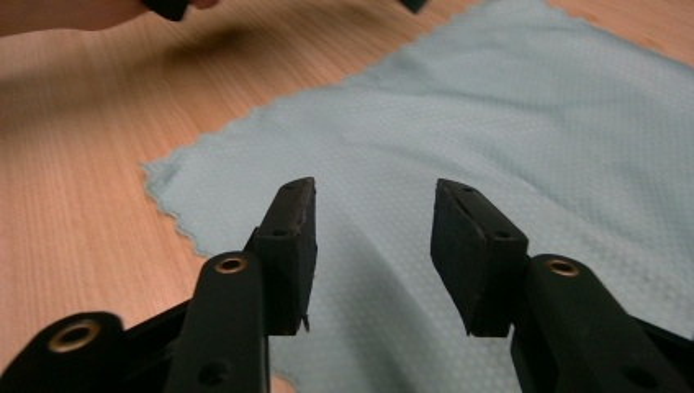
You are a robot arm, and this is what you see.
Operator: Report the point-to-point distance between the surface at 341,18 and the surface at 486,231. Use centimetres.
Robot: about 21.0cm
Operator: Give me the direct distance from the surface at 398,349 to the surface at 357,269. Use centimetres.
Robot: about 3.1cm
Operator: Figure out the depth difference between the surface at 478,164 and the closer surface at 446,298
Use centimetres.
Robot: about 3.3cm
